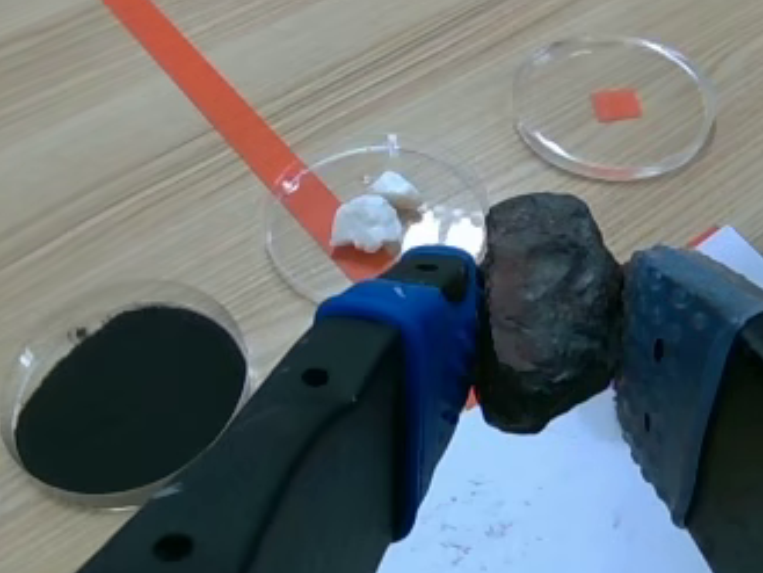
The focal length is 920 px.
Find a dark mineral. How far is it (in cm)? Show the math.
Location: (555, 281)
Endpoints: (548, 196), (548, 421)
Span in the image = 421 - 196 = 225 px
Actual span: about 3.8 cm
Distance from the camera = focal length * actual span / span in the image = 920 * 3.8 / 225 = 15.5 cm
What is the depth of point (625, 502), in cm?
29.9
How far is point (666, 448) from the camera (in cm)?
13.5
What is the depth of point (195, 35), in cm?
44.8
